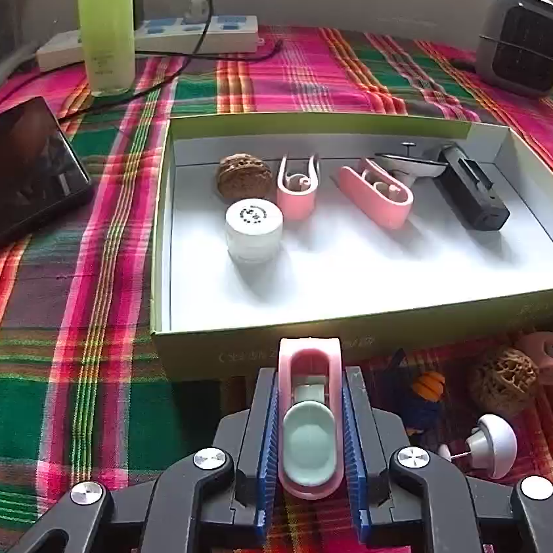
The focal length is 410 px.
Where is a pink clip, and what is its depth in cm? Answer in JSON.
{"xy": [372, 187], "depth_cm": 21.6}
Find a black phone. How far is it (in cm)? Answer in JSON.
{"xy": [29, 175], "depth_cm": 20.7}
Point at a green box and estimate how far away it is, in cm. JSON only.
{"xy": [433, 282], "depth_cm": 20.1}
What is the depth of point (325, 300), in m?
0.186
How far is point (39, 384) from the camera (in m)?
0.141
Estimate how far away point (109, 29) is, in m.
0.258
